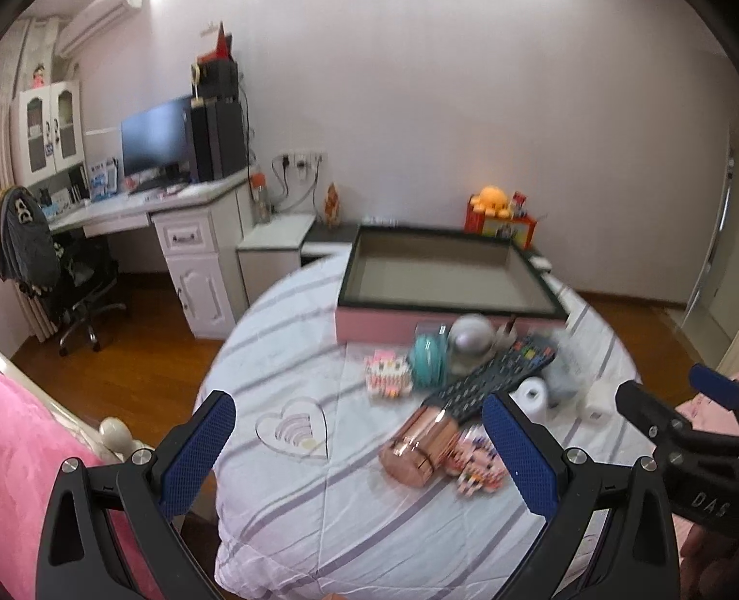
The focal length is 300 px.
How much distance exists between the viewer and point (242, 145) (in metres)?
1.230

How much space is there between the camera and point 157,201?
940 mm

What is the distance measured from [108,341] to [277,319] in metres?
1.695

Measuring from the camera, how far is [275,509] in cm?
17.9

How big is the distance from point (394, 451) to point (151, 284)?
227.2 centimetres

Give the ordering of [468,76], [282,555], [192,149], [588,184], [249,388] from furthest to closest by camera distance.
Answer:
[588,184], [468,76], [192,149], [249,388], [282,555]

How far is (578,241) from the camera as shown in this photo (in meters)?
1.545

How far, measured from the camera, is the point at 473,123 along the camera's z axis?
123.8 centimetres

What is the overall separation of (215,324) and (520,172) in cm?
175.3

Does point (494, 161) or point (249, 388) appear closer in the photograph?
point (249, 388)

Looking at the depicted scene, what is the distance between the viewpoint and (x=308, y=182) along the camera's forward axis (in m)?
1.442

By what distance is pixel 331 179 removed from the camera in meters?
1.437

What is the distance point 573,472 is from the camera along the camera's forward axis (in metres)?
0.056

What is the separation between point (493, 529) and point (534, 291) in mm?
337

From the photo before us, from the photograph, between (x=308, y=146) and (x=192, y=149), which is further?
(x=308, y=146)

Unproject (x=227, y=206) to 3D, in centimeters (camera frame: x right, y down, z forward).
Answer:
(-60.2, -40.7, 113.4)

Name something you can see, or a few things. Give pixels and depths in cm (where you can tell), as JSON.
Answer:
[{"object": "monitor", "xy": [154, 143], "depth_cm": 113.0}, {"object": "black remote", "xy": [494, 379], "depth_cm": 25.8}, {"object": "office chair", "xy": [67, 278]}, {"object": "rose-gold cylinder", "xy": [418, 448], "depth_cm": 19.5}]

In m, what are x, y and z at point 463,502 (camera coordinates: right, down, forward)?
(0.076, 0.158, 0.187)
